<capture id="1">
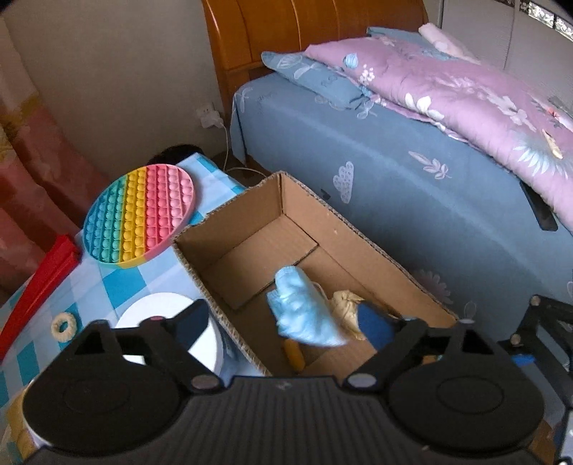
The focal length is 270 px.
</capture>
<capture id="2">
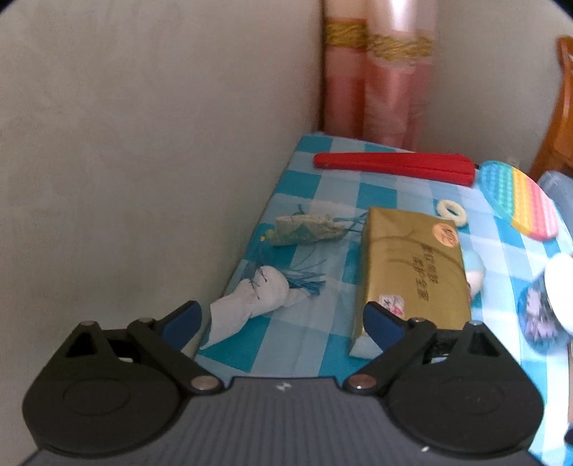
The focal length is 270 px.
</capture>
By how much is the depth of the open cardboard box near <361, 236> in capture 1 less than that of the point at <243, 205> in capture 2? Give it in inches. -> 1.9 in
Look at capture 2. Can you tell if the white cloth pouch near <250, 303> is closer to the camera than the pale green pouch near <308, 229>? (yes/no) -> yes
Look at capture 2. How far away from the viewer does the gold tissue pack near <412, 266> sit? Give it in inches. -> 7.9 in
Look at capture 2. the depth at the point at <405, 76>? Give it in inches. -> 14.9 in
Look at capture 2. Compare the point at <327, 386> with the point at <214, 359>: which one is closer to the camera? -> the point at <327, 386>
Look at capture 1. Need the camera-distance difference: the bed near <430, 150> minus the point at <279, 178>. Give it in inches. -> 11.8 in
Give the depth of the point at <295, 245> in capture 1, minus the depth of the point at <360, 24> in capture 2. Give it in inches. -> -3.1 in
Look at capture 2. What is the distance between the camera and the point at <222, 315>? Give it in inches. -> 8.0 in
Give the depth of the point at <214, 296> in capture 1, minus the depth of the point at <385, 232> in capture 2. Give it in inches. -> 1.4 in
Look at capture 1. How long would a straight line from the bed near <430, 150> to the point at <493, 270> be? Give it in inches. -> 13.1 in
